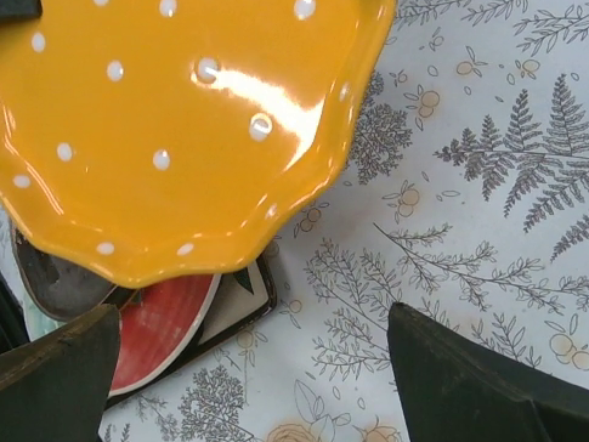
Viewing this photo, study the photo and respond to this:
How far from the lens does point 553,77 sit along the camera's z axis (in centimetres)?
25.8

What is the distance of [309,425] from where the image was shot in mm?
267

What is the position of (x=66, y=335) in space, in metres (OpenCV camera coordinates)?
(-0.053, 0.027, 0.106)

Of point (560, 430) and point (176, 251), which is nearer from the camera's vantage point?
point (560, 430)

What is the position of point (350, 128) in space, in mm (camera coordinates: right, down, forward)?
(17, -29, 156)

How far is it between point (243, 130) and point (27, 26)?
0.108m

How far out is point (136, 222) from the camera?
200 millimetres

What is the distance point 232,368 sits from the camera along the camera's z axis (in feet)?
0.993

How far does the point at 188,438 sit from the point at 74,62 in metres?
0.238

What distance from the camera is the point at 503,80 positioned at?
0.887ft

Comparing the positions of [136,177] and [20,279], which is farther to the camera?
[20,279]

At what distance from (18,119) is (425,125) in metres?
0.214

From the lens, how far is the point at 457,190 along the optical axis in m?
0.265

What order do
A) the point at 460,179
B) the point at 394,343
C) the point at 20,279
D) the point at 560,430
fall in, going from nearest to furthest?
the point at 560,430
the point at 394,343
the point at 460,179
the point at 20,279

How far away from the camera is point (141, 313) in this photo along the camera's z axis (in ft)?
1.070

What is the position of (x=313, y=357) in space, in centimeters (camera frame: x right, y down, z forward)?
(1.1, 8.0, 27.8)

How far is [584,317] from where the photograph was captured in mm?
220

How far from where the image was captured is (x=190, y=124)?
18.6 centimetres

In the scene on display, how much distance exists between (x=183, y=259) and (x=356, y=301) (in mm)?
125

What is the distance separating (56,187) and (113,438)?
0.220m

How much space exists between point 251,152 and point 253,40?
39mm

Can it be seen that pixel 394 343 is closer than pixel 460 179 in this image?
Yes

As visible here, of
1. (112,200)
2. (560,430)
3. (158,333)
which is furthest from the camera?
(158,333)
